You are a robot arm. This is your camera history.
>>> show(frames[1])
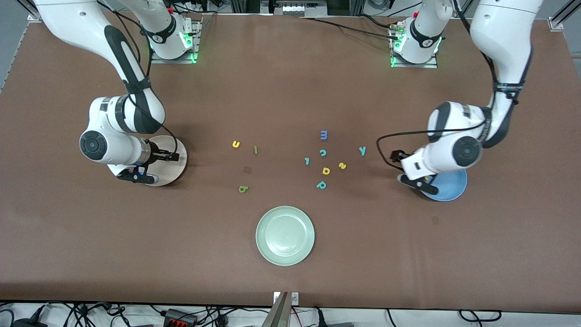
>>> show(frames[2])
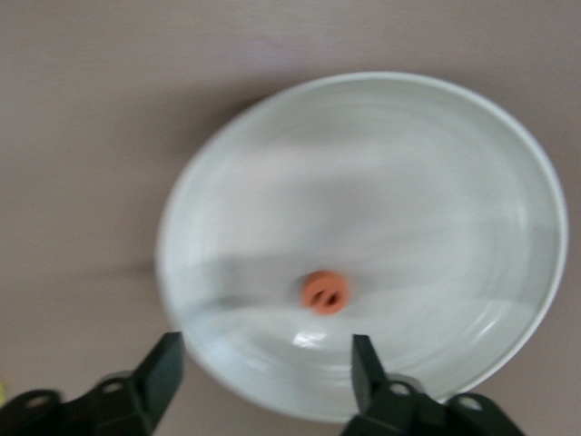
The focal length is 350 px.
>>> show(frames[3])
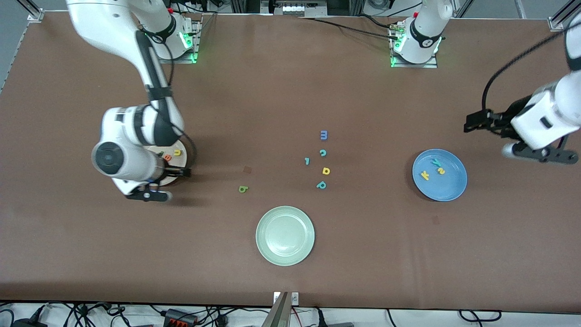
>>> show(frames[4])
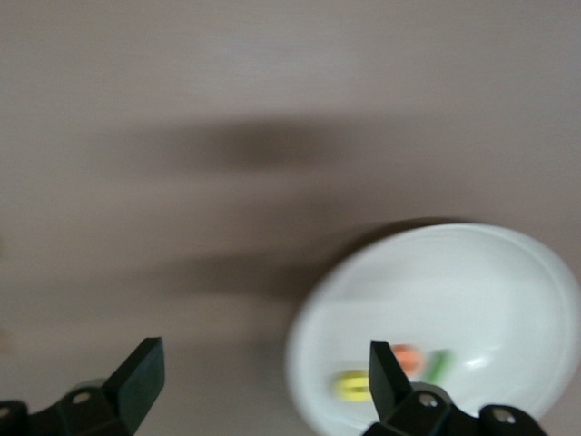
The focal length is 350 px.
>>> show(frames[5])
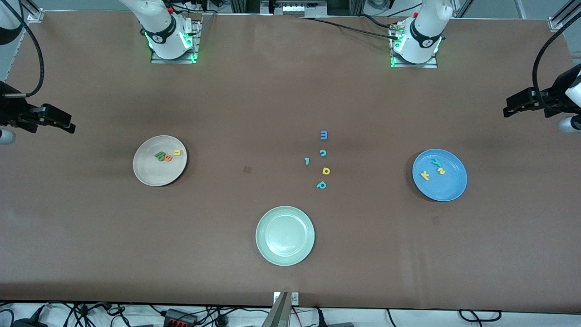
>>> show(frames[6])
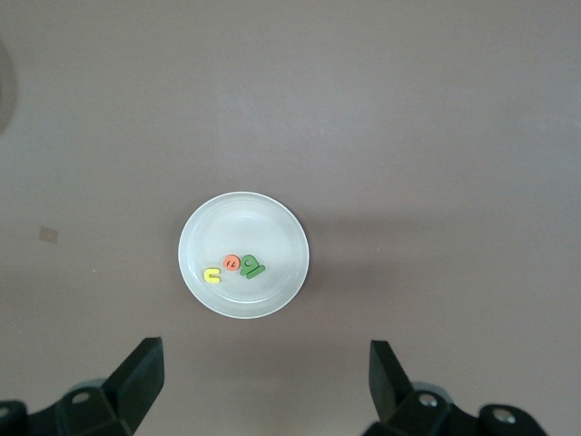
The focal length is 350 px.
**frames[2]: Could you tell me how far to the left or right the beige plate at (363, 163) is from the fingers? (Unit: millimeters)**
46 right

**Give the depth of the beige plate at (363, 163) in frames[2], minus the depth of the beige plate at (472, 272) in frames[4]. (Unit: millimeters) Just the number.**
-73

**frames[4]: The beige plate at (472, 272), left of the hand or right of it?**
right

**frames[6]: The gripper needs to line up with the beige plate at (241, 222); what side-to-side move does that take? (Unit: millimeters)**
66 left

